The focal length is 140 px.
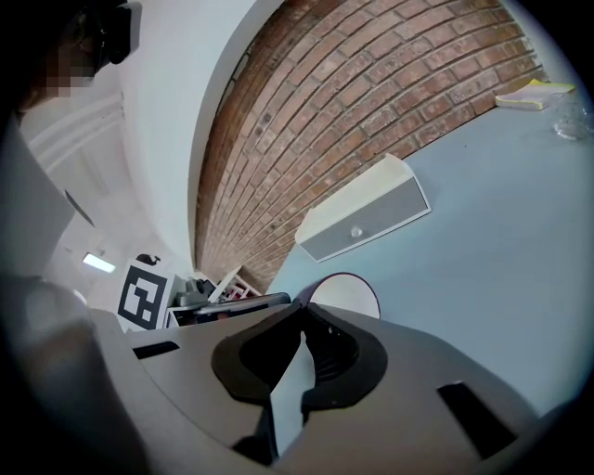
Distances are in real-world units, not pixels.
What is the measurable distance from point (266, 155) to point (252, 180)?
16.9cm

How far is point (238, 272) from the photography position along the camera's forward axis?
172.7cm

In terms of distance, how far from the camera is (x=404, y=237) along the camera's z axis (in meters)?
0.180

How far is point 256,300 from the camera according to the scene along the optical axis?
14.3 cm

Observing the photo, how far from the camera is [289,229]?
0.797 meters

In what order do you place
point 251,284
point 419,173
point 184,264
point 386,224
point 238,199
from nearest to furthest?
point 386,224
point 419,173
point 238,199
point 251,284
point 184,264

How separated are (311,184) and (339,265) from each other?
41.0 centimetres

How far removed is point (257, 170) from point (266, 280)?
121.8 cm

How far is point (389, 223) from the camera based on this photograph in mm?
199

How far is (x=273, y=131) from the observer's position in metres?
0.469

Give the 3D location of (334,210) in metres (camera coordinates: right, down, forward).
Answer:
(0.062, -0.048, 0.262)

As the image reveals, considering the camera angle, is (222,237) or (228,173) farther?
(222,237)

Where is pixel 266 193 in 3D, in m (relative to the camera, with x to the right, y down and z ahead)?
(-0.179, -0.214, 0.687)

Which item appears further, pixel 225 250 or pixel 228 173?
pixel 225 250

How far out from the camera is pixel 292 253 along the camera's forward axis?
492 mm

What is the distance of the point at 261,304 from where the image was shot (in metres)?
0.139

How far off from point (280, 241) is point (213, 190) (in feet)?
1.936
